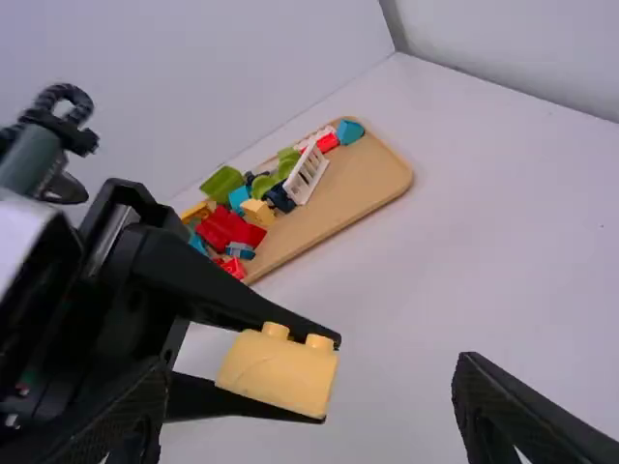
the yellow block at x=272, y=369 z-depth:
11.8 cm
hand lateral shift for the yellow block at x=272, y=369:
left: 1.3 cm
